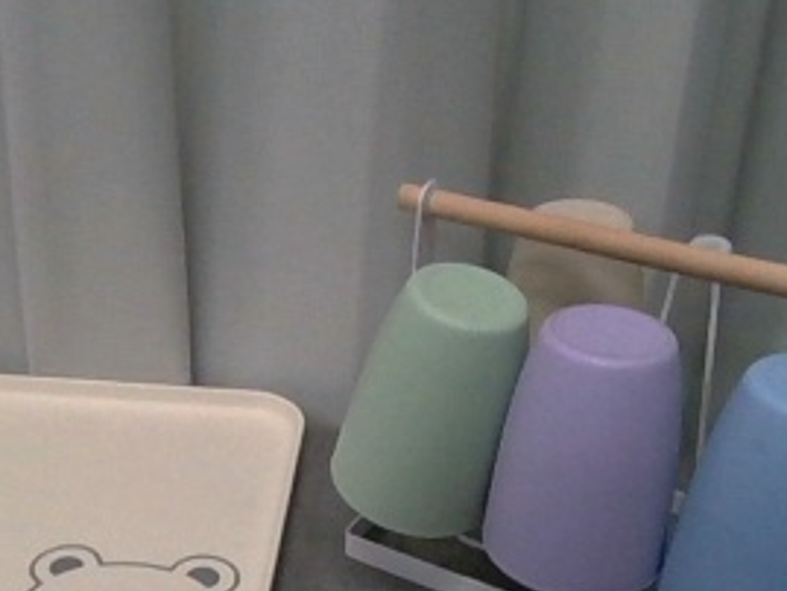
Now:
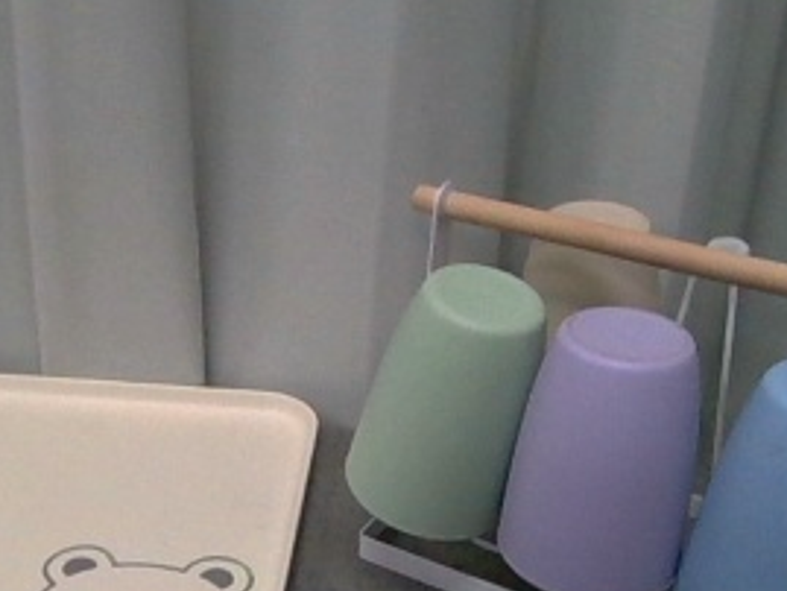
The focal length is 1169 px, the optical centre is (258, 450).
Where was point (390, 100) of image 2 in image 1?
[374, 100]
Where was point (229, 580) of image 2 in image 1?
[215, 579]
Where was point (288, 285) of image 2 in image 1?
[274, 284]
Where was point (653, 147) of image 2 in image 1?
[637, 146]
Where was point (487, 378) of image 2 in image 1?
[470, 376]
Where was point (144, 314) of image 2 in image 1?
[131, 314]
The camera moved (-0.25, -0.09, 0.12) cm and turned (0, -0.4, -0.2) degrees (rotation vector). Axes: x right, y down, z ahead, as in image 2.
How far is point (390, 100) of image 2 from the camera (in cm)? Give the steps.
In image 1: (374, 100)
Lens distortion: small
Corrected for the turn = (374, 100) rotated by (0, 0.4, 0.2) degrees = (383, 100)
Shift in x = 383 - 390 = -7 px, too small to triangulate
Depth by eye ≈ 60.1 cm
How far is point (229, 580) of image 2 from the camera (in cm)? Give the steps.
In image 1: (215, 579)
Lens distortion: small
Corrected for the turn = (215, 579) rotated by (0, 0.4, 0.2) degrees = (223, 579)
Shift in x = 223 - 229 = -6 px, too small to triangulate
Depth by eye ≈ 57.8 cm
